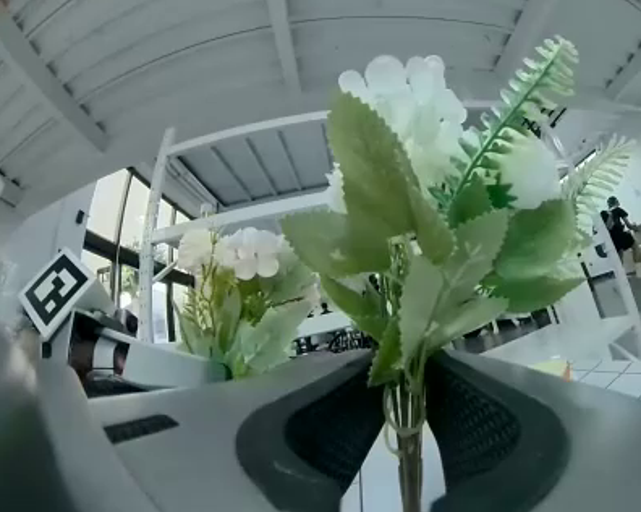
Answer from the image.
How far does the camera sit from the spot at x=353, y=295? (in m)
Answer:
0.09
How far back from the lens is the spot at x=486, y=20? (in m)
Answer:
1.11
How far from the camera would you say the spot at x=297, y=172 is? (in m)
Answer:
1.44
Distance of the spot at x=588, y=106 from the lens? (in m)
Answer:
1.39
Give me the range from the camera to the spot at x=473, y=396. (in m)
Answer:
0.06
